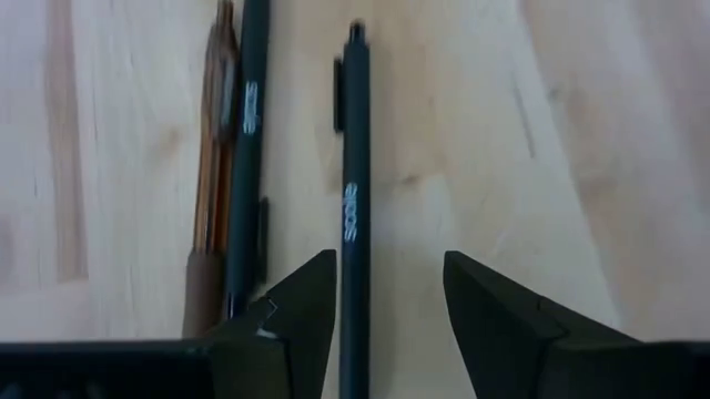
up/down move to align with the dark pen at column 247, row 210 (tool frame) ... 1.1 centimetres up
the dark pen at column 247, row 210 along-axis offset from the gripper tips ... 1.9 centimetres
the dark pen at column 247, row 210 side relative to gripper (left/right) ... Left
